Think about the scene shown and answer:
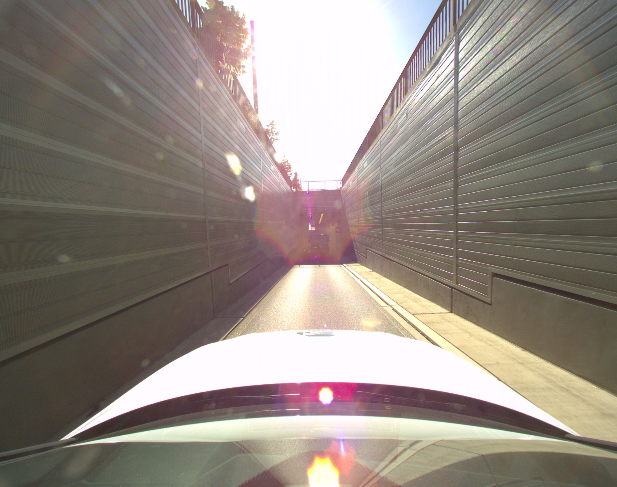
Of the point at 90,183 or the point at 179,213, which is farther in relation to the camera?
the point at 179,213

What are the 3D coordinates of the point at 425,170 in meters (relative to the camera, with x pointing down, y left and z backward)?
(-1.73, -2.75, -5.66)

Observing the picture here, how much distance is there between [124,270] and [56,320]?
0.76 m

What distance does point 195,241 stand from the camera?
410 cm

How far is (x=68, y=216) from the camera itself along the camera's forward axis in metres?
1.99

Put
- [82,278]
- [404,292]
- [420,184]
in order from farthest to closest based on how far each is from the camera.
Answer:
[404,292] > [420,184] > [82,278]

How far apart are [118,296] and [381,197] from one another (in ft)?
28.8

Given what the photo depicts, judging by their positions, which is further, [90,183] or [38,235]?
[90,183]

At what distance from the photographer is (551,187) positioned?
267 centimetres

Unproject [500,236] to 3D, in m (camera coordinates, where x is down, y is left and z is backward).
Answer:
(-0.09, -2.78, -3.42)

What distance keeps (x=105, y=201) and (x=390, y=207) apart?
7724mm

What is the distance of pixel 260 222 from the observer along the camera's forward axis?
9.04 m

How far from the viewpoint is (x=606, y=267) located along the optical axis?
2172 mm

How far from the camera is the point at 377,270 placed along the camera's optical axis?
34.7 feet

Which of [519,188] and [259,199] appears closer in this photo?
[519,188]

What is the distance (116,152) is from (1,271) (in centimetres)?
148

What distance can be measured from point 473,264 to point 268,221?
27.8 ft

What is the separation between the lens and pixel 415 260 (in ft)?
20.8

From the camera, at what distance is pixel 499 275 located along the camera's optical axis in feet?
11.5

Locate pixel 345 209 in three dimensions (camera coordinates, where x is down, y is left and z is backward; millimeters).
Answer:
(-2913, -2921, -20736)

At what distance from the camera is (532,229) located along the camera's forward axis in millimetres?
2907

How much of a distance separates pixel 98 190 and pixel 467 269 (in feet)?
17.6

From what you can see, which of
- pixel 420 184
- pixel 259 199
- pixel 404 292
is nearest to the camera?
pixel 420 184
